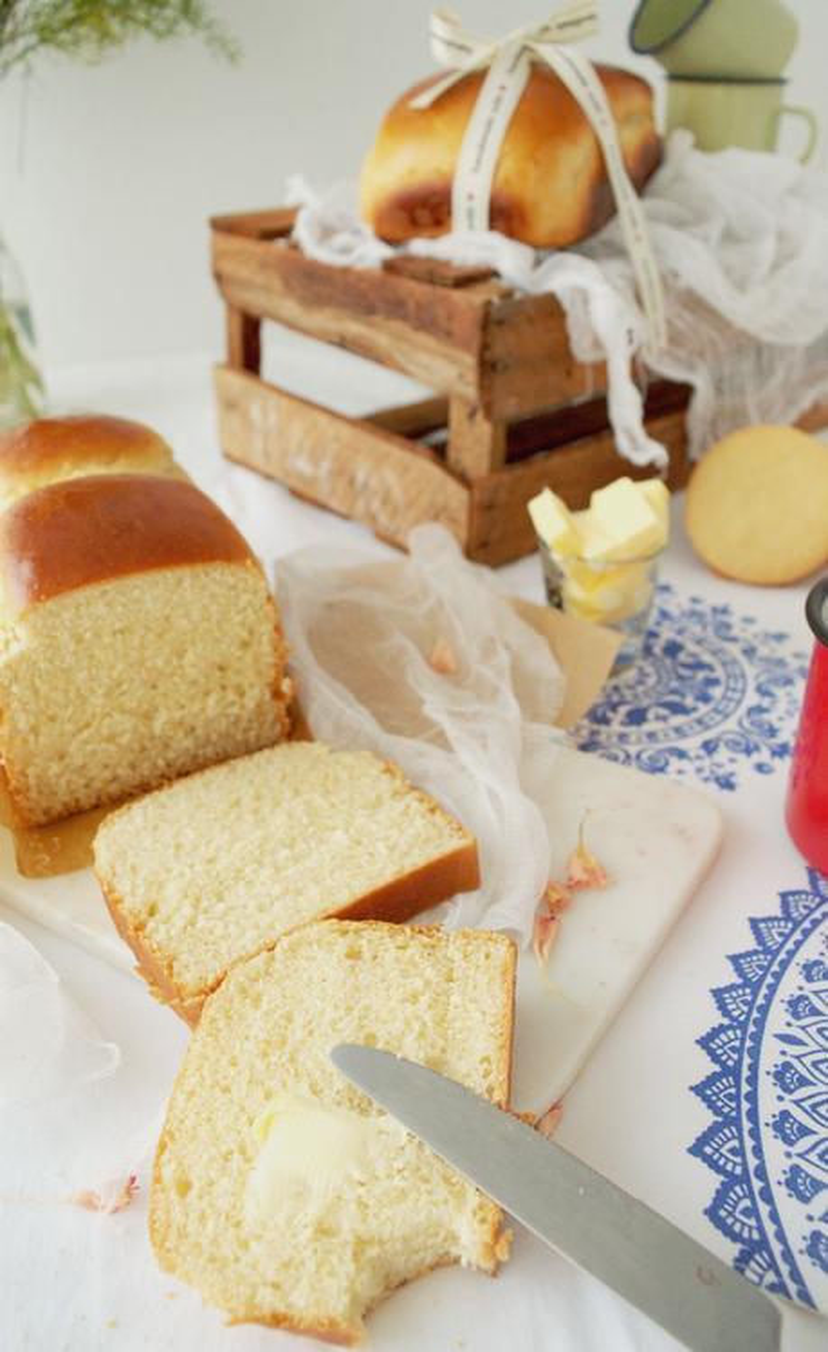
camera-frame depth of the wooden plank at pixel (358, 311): 115.0 centimetres
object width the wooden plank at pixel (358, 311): 4.8 centimetres
